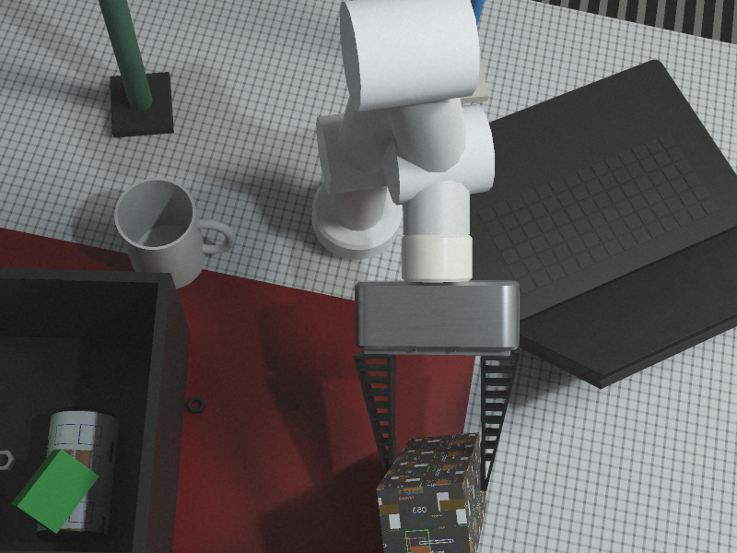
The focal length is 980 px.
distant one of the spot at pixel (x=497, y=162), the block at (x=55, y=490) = spot at pixel (x=497, y=162)
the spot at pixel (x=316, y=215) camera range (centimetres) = 108.1
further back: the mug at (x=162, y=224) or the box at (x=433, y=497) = mug
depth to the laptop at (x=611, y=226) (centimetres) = 112.3
